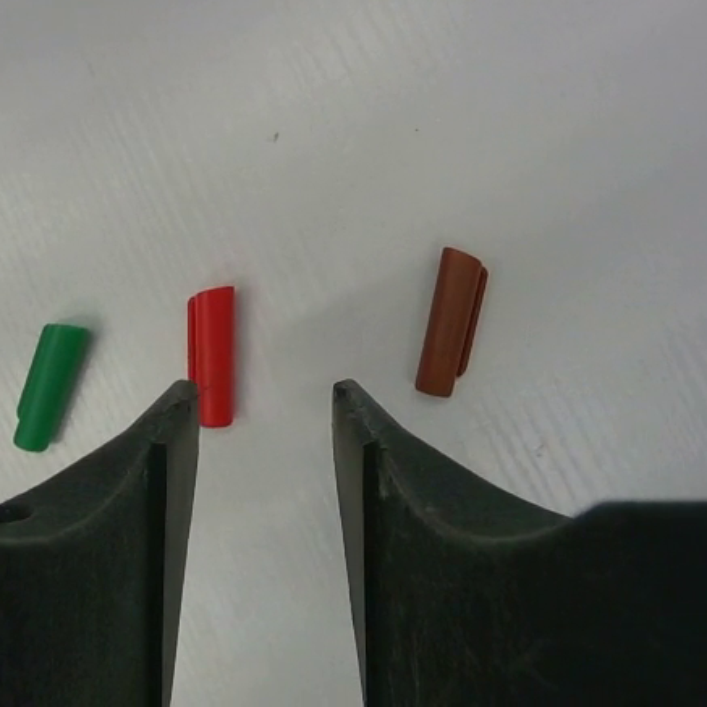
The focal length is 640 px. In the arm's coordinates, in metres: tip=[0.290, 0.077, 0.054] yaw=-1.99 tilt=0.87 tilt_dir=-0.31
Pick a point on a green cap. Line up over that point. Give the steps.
Green cap: at (62, 343)
Spot straight below the gripper: (284, 374)
Gap right in the picture ≈ -0.066 m
Gap up in the picture ≈ 0.010 m
Picture right, in the arm's axes = (cos(yaw), sin(yaw)) = (cos(-1.99), sin(-1.99)) = (-0.407, -0.913)
Picture up, in the arm's axes = (-sin(yaw), cos(yaw)) = (0.913, -0.407)
Move = gap right × picture right + gap up × picture up = -0.066 × (-0.407, -0.913) + 0.010 × (0.913, -0.407) = (0.036, 0.056) m
Goal = tip + move = (0.290, 0.077) + (0.036, 0.056) = (0.326, 0.133) m
Distance to move = √(0.036² + 0.056²) = 0.067 m
Lined up before the move (within 0.02 m)? 0.067 ≥ 0.02, so no
